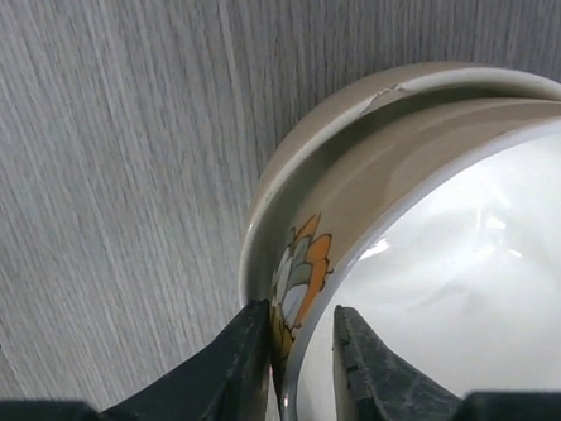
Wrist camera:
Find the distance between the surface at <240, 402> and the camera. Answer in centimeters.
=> I'd say 9.7 cm.
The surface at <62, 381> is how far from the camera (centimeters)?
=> It's 23.3 cm away.
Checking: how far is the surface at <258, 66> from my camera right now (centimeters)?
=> Roughly 18.3 cm.
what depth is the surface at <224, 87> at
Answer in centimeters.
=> Estimated at 18.5 cm.
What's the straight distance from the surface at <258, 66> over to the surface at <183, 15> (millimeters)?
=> They're about 28 mm apart.
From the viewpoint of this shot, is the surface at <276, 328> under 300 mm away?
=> Yep
